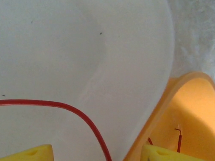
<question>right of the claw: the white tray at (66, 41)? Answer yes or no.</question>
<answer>No.</answer>
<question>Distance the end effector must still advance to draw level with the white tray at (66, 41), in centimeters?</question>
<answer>7.0 cm.</answer>
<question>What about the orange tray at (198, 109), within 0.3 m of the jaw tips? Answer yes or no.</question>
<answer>Yes.</answer>
